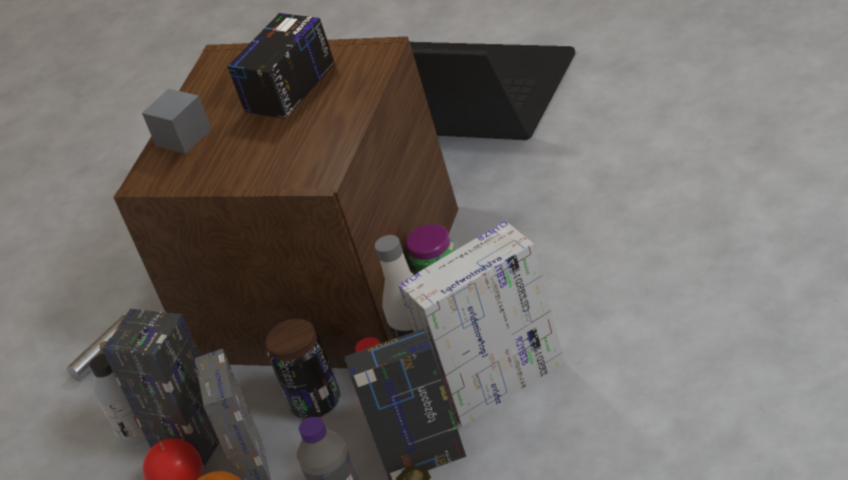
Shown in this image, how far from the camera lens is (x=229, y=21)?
3.014 m

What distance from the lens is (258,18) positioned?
299.9cm

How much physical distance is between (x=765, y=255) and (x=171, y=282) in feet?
2.517

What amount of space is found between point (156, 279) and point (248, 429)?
0.920ft

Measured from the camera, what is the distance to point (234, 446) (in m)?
2.075

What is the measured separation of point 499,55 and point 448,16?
18.3 cm

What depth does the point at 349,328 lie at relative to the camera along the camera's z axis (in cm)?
221.0

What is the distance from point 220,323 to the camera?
89.48 inches

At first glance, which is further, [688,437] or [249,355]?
[249,355]

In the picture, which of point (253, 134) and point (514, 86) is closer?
point (253, 134)

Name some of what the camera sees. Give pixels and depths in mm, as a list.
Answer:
- bottle (115, 403): 2199 mm

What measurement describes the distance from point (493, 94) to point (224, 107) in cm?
41.2

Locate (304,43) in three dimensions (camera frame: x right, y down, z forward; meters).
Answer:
(-0.152, -0.250, 2.213)

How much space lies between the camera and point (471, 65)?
2411 mm

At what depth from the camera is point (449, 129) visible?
2583 mm

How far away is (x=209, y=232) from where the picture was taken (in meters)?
2.160

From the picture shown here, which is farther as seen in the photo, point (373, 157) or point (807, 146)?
point (807, 146)

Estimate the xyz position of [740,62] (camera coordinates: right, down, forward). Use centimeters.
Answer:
(46.8, -26.2, 256.8)
